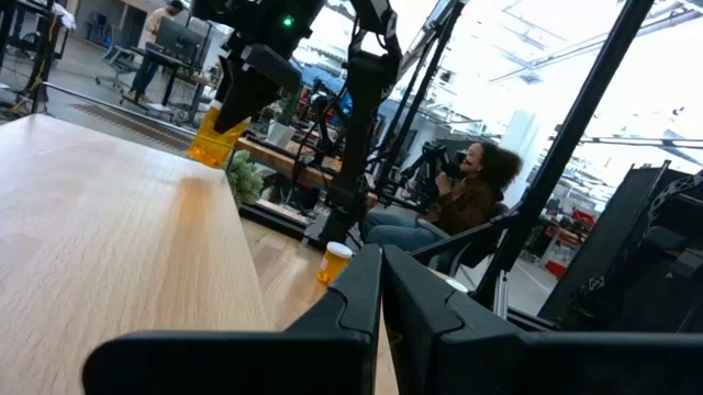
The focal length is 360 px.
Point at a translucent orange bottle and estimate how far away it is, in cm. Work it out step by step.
Pixel: (213, 144)
Opposite edges: (200, 127), (234, 144)
Size in the image = √((234 − 200)² + (144 − 127)²) = 38 px
True size ≈ 4.1 cm
Depth = focal length × true size ÷ size in the image = 360 × 4.1 ÷ 38 = 38.8 cm
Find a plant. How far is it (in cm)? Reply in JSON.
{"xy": [245, 179], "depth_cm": 62.6}
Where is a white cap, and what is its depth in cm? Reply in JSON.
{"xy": [337, 248], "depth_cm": 61.9}
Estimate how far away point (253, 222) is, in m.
0.755
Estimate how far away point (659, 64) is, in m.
3.378
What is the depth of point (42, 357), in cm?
13.4
